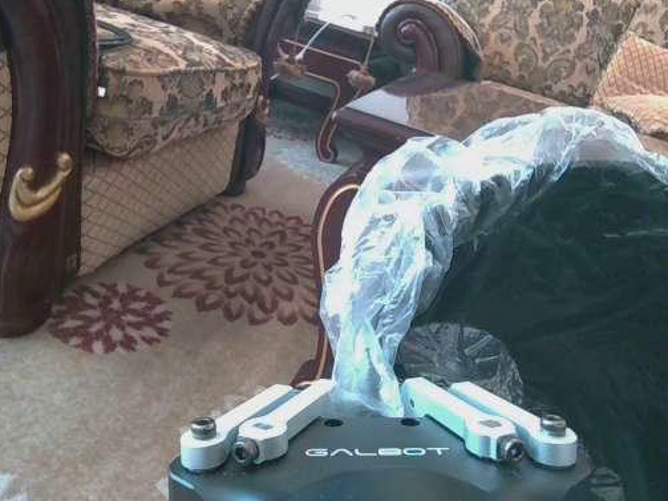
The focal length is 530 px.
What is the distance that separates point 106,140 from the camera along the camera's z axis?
0.874m

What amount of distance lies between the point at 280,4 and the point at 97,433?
3.579 feet

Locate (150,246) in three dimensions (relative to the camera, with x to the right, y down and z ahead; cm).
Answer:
(-43.0, -0.9, 122.4)

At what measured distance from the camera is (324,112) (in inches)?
110.13

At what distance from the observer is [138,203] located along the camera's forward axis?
42.11 inches

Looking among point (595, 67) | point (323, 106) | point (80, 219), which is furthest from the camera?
point (323, 106)

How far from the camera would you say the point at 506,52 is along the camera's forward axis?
7.243ft

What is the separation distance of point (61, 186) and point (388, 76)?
54.29 inches

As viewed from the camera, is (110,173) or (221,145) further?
(221,145)

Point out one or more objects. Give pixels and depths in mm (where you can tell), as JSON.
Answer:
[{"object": "armchair", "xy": [53, 101], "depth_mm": 735}, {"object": "black trash bin", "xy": [596, 312]}]

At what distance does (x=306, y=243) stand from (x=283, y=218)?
6.12 inches

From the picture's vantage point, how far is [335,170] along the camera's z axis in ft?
6.777

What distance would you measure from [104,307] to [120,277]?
0.112 metres

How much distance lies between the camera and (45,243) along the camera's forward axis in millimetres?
825

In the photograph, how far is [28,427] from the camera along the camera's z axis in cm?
72.6

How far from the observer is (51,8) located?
2.197 feet

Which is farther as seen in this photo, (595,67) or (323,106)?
(323,106)

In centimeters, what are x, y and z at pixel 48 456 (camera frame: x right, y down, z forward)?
(-38.4, 27.7, 69.5)
